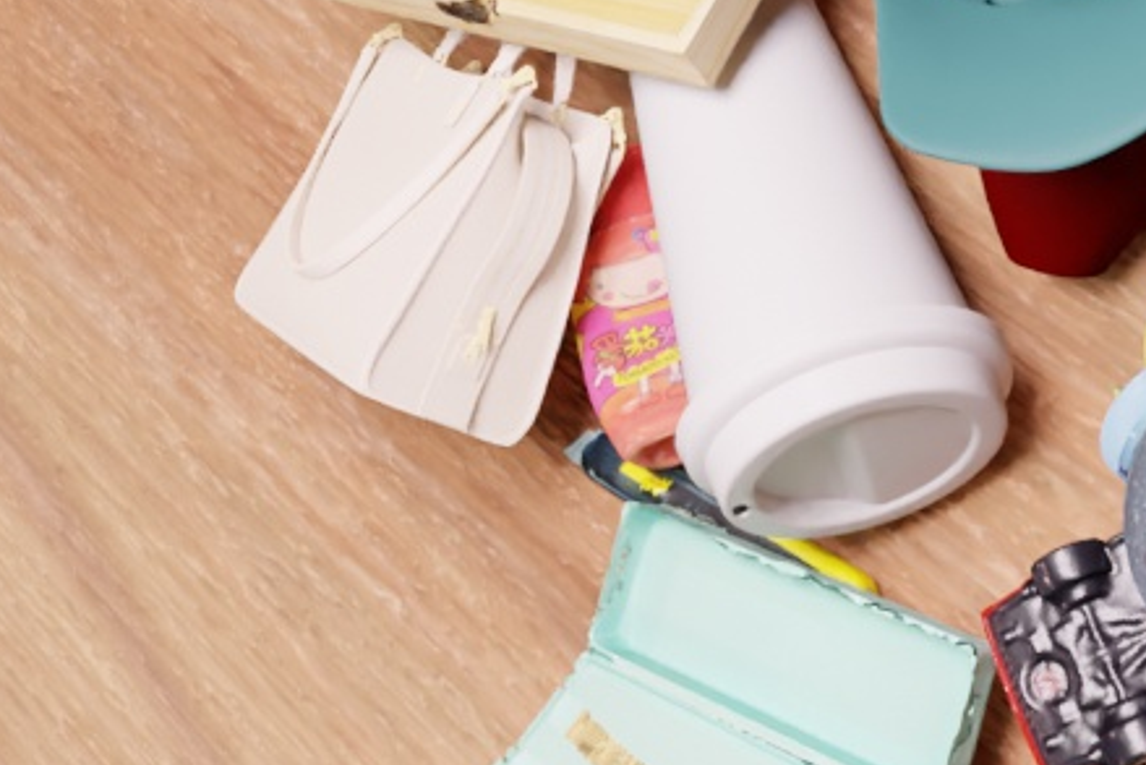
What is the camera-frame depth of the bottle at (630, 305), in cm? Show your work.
Edge pixels: (622, 161), (677, 466)
True size across the view ≈ 13.1 cm
Apparent size = √((677 - 622)² + (466 - 161)²) = 310 px
Focal length ≈ 2400 px
Depth = focal length · true size / apparent size = 2400 · 13.1 / 310 = 101.4 cm
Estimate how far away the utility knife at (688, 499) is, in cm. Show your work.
Edge pixels: (574, 440), (872, 595)
True size across the view ≈ 14.0 cm
Apparent size = √((872 - 574)² + (595 - 440)²) = 336 px
Depth = focal length · true size / apparent size = 2400 · 14.0 / 336 = 100.0 cm
